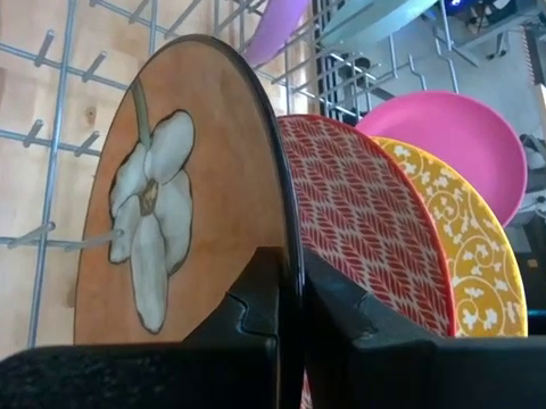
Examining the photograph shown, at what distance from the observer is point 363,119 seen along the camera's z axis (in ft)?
1.487

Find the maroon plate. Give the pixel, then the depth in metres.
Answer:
[367,216], 0.175 metres

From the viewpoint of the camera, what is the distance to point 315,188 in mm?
197

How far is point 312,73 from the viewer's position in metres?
0.486

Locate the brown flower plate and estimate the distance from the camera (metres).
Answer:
(187, 193), 0.154 metres

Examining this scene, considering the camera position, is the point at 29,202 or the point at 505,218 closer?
the point at 29,202

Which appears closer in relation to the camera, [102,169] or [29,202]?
[102,169]

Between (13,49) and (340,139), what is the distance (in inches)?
9.96

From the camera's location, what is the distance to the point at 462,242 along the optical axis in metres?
0.204

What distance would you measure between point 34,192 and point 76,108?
7.8cm

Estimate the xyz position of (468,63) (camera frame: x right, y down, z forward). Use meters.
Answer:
(1.617, -1.175, 3.085)

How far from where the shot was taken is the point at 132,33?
34.1 centimetres

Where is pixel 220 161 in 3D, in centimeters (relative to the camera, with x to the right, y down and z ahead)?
(-1.9, -1.6, 13.5)

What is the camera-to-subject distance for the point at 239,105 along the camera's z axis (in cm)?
11.9

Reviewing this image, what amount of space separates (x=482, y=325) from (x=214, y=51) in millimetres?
183

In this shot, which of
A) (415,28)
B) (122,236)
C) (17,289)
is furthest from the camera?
(415,28)

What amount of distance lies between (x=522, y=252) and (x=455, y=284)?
2.011 meters

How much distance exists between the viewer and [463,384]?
0.037m

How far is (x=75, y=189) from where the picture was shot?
28.3 cm
